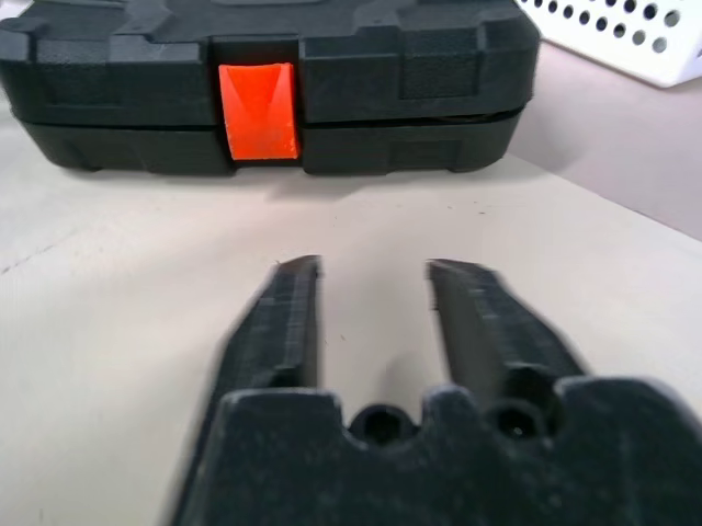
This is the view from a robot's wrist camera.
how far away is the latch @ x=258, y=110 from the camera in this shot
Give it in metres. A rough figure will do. 0.17 m
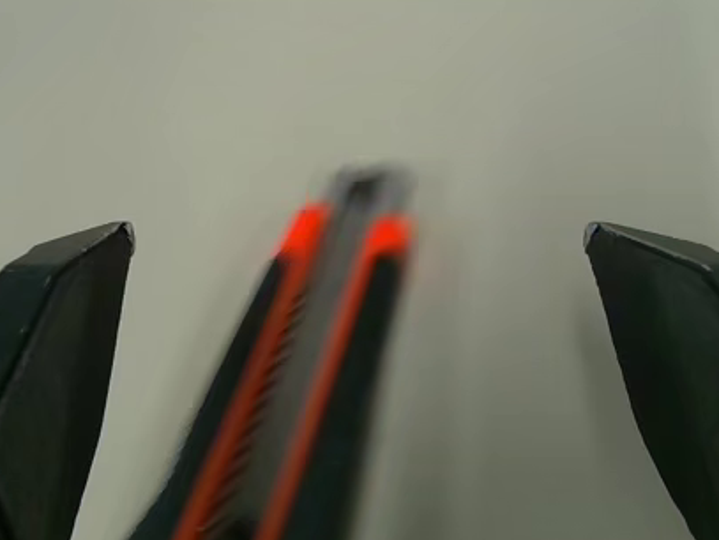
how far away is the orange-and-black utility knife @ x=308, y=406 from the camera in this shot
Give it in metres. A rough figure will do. 0.14 m
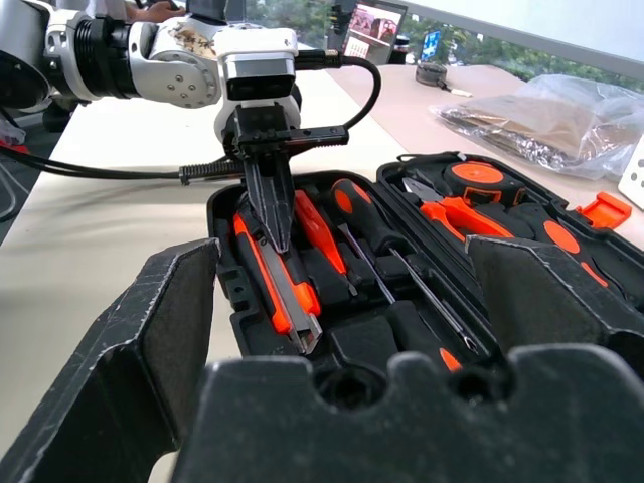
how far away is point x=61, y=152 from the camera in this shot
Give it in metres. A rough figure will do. 0.42 m
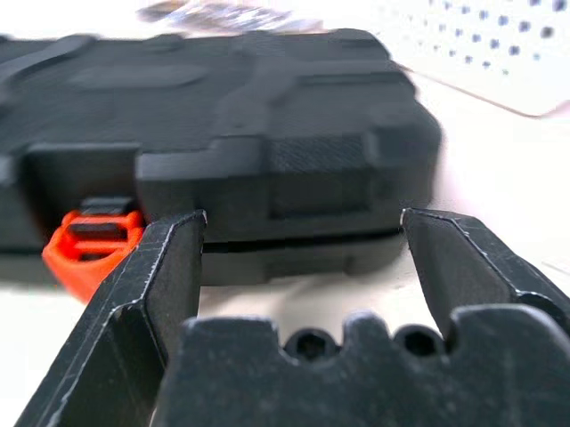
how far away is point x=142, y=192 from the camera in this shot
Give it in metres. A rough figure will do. 0.10 m
